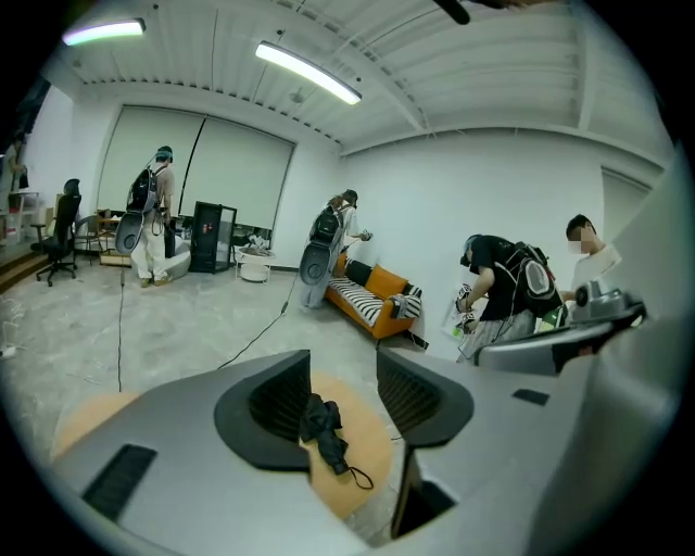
Locate the umbrella and estimate the distance from the camera (metres). Don't guess: give "null" if it isn't shown. -> (323, 425), 0.33 m
please estimate depth for the spot at (363, 219) -> 2.56 m
What's the as-the-crow-flies distance from the spot at (344, 295) to the spot at (406, 159)? -> 2.07 m
